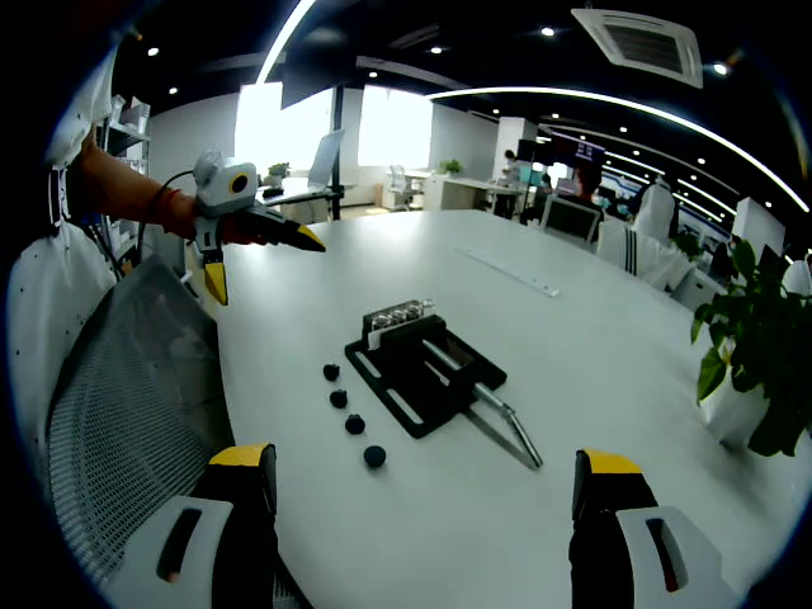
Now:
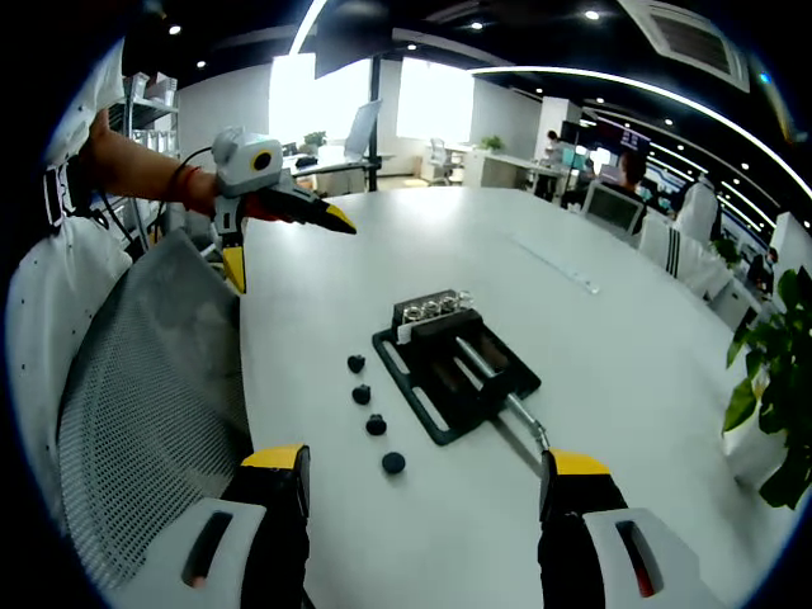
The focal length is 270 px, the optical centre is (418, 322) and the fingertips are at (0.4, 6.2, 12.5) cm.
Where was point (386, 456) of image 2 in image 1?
[367, 450]
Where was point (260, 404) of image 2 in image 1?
[242, 410]
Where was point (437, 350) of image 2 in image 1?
[405, 354]
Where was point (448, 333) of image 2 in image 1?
[415, 336]
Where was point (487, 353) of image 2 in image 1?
[453, 353]
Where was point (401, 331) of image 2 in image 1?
[371, 338]
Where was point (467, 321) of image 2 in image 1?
[432, 325]
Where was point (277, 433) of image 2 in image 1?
[259, 437]
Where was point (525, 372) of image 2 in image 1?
[491, 367]
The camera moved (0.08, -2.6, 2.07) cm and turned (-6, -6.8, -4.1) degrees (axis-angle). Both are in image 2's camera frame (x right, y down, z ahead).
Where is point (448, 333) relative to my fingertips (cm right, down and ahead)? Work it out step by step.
In image 1: (415, 336)
Lens distortion: small
Corrected for the turn = (415, 336) rotated by (6, 6.8, 4.1) degrees = (447, 309)
Disparity in y = 309 - 333 = -24 px
Pixels from centre = 309 - 322 = -13 px
Depth = (focal length * move down - pixels from centre * move ahead) / disparity = (270 * (-2.6) - (-13) * 2.07) / (-24) = (-702 - (-26.91)) / (-24) = -675.09 / (-24) = 28.1 cm
Right of the camera = (x - centre x) * depth / focal length = (448 - 418) * 28.1 / 270 = 3.1 cm
Down from the camera = (y - centre y) * depth / focal length = (333 - 322) * 28.1 / 270 = 1.1 cm
From the fingertips = (right, down, depth) - fingertips = (3.1, 1.1, 28.1) - (0.4, 6.2, 12.5) = (2.7, -5.1, 15.6) cm
If I closed now, would that point be between the fingertips? no
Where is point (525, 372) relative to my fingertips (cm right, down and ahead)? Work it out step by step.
In image 1: (491, 367)
Lens distortion: small
Corrected for the turn = (491, 367) rotated by (6, 6.8, 4.1) degrees = (523, 346)
Disparity in y = 346 - 372 = -26 px
Pixels from centre = 346 - 322 = 24 px
Depth = (focal length * move down - pixels from centre * move ahead) / disparity = (270 * (-2.6) - 24 * 2.07) / (-26) = (-702 - 49.68) / (-26) = -751.68 / (-26) = 28.9 cm
Right of the camera: about 12.4 cm
Down from the camera: about 5.7 cm
From the fingertips = (right, down, depth) - fingertips = (12.4, 5.7, 28.9) - (0.4, 6.2, 12.5) = (12.0, -0.5, 16.4) cm
If I closed now, would that point be between the fingertips? no
